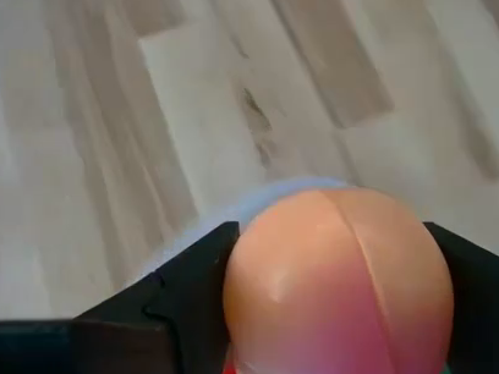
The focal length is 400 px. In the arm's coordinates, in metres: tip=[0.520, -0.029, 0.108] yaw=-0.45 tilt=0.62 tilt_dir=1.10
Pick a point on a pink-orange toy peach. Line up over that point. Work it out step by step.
Pink-orange toy peach: at (339, 285)
Spot straight below the gripper: (337, 245)
Gap right in the image: about -0.004 m
Gap up in the image: about -0.011 m
Image right, in the arm's axes = (cos(yaw), sin(yaw)) = (cos(-0.45), sin(-0.45)) = (0.900, -0.435)
Image up, in the arm's axes = (-sin(yaw), cos(yaw)) = (0.435, 0.900)
Move = gap right * image right + gap up * image up = -0.004 * (0.900, -0.435) + (-0.011) * (0.435, 0.900) = (-0.008, -0.008) m
Goal = tip + move = (0.520, -0.029) + (-0.008, -0.008) = (0.512, -0.037) m
Length of the move = sqrt((-0.008)^2 + (-0.008)^2) = 0.011 m
Already lined up (within 0.02 m)? 0.011 < 0.02, so yes
